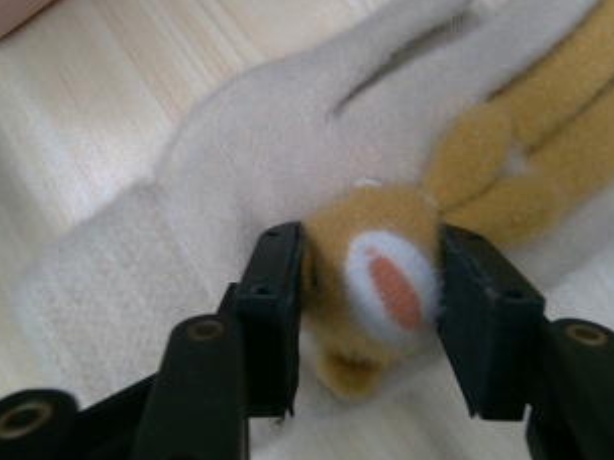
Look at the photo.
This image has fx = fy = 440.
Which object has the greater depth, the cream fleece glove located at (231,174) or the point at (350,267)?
The cream fleece glove located at (231,174) is deeper.
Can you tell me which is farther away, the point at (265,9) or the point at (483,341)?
The point at (265,9) is the farther one.
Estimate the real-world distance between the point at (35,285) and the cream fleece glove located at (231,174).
roughly 9.6 centimeters
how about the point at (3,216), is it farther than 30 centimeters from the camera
no
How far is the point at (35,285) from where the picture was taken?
About 15.2 centimeters from the camera.
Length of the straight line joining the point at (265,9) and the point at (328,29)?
My estimate is 2.4 centimeters.
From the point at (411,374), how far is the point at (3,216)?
15.1 centimeters
